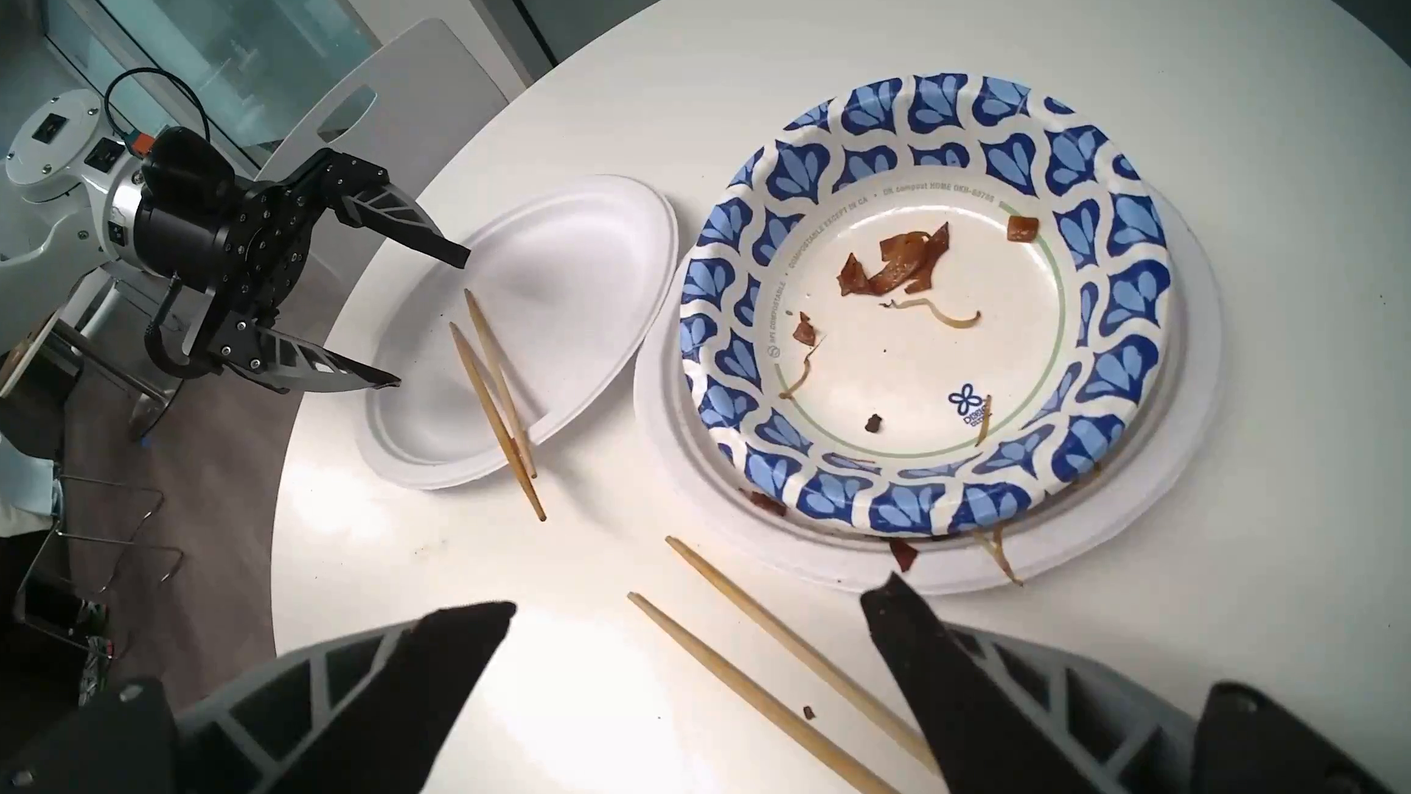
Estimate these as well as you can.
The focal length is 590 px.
Hey, how wide's the blue-patterned plate at column 964, row 150? Reply in plain English.

Maybe 17.5 centimeters.

how far is the blue-patterned plate at column 964, row 150 from the white plate at column 570, row 272 in real life
Reply in plain English.

approx 26.2 centimeters

Depth-wise, which is further back, the white plate at column 570, row 272 or the blue-patterned plate at column 964, row 150? Reply in plain English.

The white plate is more distant.

